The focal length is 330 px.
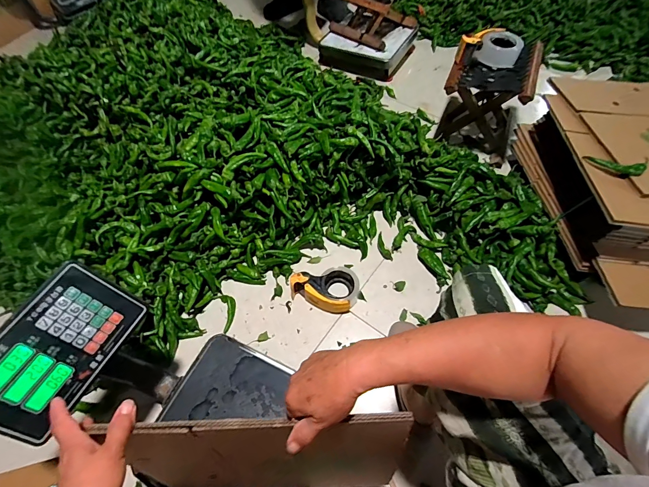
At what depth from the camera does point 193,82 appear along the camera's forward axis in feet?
3.31

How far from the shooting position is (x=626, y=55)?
1171mm

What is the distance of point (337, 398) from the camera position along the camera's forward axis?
12.92 inches

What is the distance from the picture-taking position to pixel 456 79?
904 mm

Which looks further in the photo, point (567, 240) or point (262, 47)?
point (262, 47)

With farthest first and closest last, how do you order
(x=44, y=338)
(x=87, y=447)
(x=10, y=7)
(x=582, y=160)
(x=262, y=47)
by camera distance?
(x=10, y=7) → (x=262, y=47) → (x=582, y=160) → (x=44, y=338) → (x=87, y=447)

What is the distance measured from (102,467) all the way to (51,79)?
1169mm

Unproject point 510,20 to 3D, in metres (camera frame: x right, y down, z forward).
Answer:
(0.748, -0.893, 1.327)

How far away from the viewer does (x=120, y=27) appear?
1.05 meters

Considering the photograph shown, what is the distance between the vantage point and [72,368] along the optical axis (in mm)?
518

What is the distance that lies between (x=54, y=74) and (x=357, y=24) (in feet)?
3.57

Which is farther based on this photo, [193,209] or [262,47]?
[262,47]

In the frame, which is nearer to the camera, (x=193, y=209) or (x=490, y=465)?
(x=490, y=465)

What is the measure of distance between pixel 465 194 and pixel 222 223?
64.6 centimetres

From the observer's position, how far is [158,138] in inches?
35.72

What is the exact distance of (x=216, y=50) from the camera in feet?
3.33

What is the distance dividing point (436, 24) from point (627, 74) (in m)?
0.73

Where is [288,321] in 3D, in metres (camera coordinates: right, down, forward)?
(-0.093, 0.202, 0.854)

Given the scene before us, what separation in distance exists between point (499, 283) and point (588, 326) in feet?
0.41

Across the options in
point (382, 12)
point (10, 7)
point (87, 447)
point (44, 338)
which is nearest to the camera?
point (87, 447)

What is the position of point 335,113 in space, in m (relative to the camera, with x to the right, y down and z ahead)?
(0.031, -0.357, 0.911)

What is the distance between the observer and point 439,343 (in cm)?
32.6

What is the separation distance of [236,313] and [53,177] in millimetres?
748
